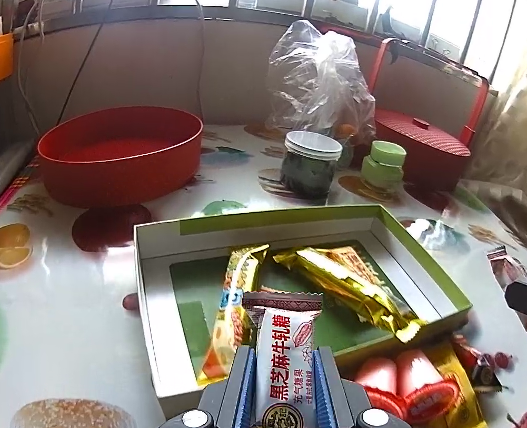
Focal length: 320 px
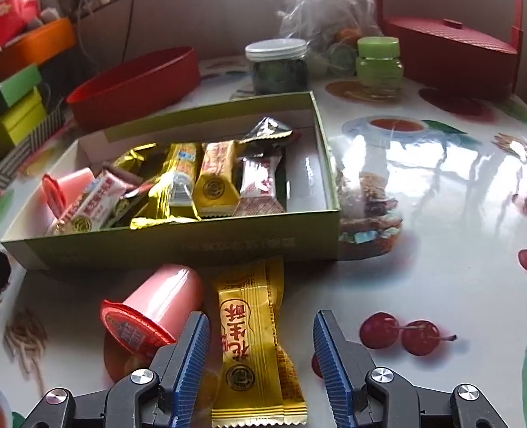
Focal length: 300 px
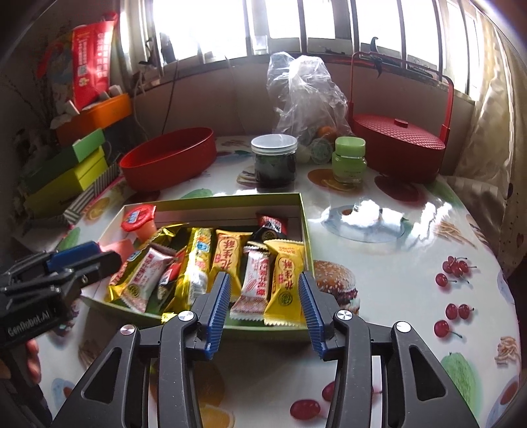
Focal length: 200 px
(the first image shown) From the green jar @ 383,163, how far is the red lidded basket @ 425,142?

11.5 cm

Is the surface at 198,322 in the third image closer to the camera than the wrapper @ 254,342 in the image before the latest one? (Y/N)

Y

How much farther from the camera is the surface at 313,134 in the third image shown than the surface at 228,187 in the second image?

14.3 cm

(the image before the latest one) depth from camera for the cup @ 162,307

11.6 cm

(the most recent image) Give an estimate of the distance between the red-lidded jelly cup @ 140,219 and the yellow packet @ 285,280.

17.0 cm

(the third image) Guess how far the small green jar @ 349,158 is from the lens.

26.9 cm

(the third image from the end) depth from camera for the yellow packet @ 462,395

16.5 cm

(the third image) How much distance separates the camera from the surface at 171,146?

46.2 cm

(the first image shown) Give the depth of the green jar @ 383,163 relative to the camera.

42.3 cm

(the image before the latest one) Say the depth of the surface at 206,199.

19.0 cm

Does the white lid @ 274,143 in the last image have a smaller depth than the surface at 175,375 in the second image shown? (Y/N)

N

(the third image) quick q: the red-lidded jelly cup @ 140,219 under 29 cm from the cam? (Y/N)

Y

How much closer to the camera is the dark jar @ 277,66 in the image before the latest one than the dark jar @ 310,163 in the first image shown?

8.2 cm

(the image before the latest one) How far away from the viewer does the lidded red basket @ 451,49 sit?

27.4 cm

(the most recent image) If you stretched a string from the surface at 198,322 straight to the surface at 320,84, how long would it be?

39.4 cm

